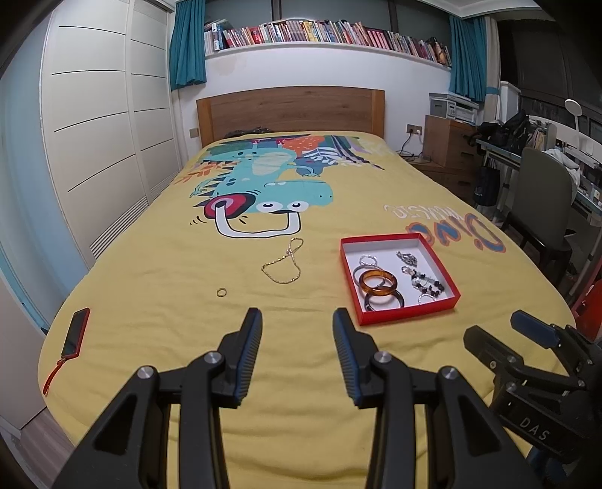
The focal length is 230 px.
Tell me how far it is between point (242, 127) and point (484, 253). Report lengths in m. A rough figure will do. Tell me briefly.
My estimate is 1.85 m.
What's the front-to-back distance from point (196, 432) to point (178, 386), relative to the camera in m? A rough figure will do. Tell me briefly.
Looks like 0.02 m.
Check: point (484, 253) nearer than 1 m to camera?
Yes
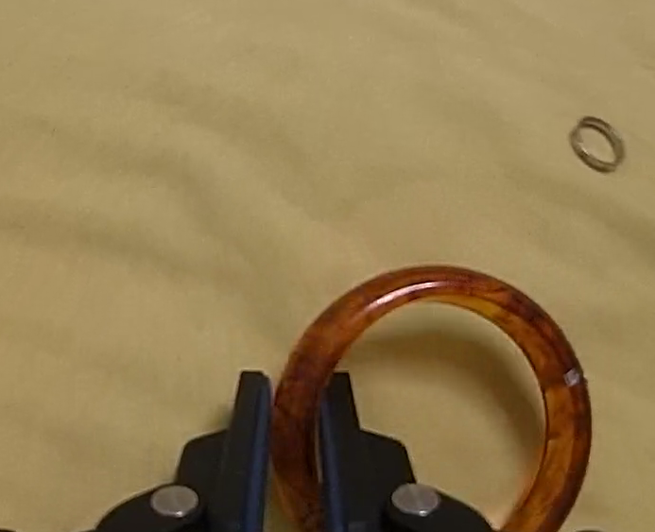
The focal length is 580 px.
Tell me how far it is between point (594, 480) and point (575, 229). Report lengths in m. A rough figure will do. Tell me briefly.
My estimate is 0.08 m.
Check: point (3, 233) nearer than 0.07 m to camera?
No
